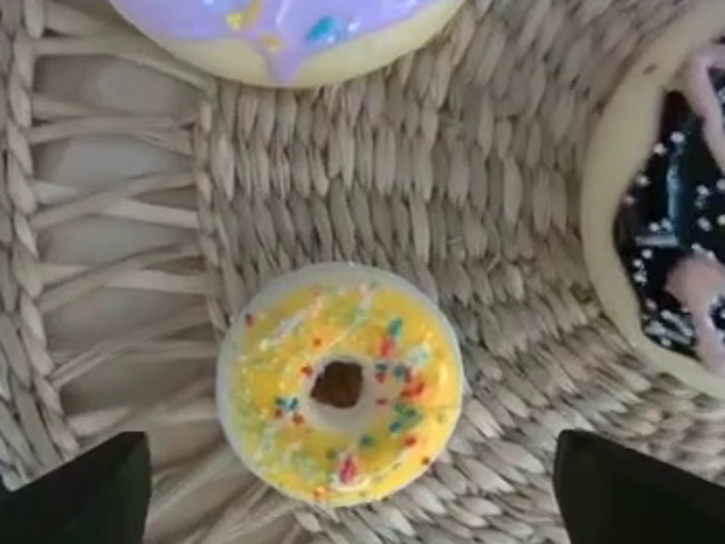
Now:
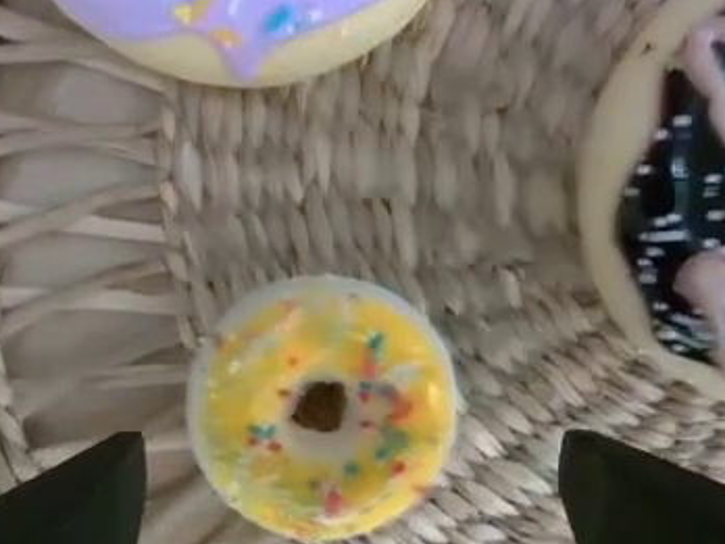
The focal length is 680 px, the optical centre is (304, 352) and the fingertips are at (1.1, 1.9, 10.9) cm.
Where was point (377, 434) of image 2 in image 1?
[391, 410]
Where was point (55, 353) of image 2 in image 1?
[93, 326]
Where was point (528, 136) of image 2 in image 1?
[536, 143]
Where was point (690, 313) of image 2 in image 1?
[677, 311]
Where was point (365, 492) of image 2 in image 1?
[378, 462]
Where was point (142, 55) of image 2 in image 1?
[191, 55]
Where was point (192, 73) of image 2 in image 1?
[236, 74]
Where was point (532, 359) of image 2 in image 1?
[531, 348]
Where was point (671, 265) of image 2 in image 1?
[662, 267]
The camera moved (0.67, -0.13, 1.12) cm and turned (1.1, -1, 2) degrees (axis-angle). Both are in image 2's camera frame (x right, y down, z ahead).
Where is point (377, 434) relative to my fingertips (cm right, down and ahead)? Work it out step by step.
Match in image 1: (391, 410)
Lens distortion: small
With the camera's turn undone = (391, 410) rotated by (-1.1, 1, -2) degrees = (405, 420)
Shift in x = 405 - 377 = 28 px
Pixels from centre = 405 - 304 = 101 px
Depth = (focal length * move right - pixels from centre * move ahead) / shift = (680 * 0.67 - 101 * 1.12) / 28 = (455.6 - 113.12) / 28 = 342.48 / 28 = 12.2 cm
Right of the camera = (x - centre x) * depth / focal length = (377 - 304) * 12.2 / 680 = 1.3 cm
Down from the camera = (y - centre y) * depth / focal length = (434 - 352) * 12.2 / 680 = 1.5 cm
From the fingertips = (right, down, depth) - fingertips = (1.3, 1.5, 12.2) - (1.1, 1.9, 10.9) = (0.2, -0.4, 1.3) cm
Between the fingers? maybe
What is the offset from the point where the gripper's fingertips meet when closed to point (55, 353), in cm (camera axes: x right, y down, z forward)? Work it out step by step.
Match in image 1: (93, 326)
Lens distortion: small
With the camera's turn undone = (93, 326) rotated by (-1.1, 1, -2) degrees = (105, 346)
Shift in x = 105 - 55 = 50 px
Pixels from centre = 105 - 304 = -199 px
Depth = (focal length * move right - pixels from centre * move ahead) / shift = (680 * 0.67 - (-199) * 1.12) / 50 = (455.6 - (-222.88)) / 50 = 678.48 / 50 = 13.6 cm
Right of the camera = (x - centre x) * depth / focal length = (55 - 304) * 13.6 / 680 = -5.0 cm
Down from the camera = (y - centre y) * depth / focal length = (353 - 352) * 13.6 / 680 = 0.0 cm
From the fingertips = (right, down, depth) - fingertips = (-5.0, 0.0, 13.6) - (1.1, 1.9, 10.9) = (-6.1, -1.9, 2.7) cm
Between the fingers? no
